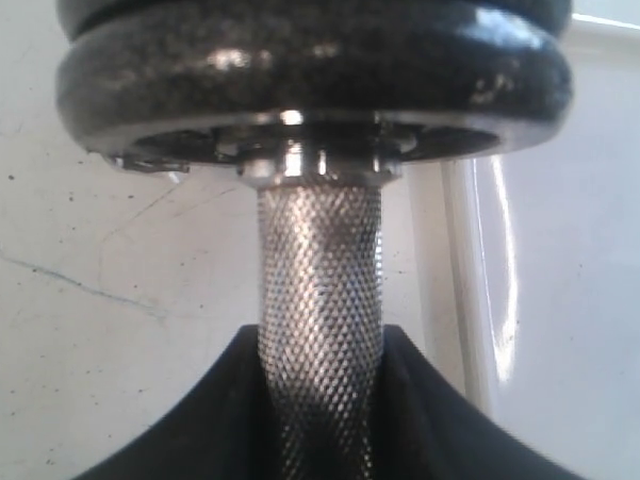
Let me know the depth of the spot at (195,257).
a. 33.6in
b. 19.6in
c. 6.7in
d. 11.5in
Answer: c.
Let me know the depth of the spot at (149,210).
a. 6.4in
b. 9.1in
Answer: a.
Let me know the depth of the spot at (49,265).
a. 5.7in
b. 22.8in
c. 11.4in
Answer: a.
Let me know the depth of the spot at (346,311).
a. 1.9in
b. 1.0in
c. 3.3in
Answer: c.
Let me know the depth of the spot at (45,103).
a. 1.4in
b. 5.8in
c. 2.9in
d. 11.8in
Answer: b.
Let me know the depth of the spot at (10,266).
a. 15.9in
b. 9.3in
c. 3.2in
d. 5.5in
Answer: d.
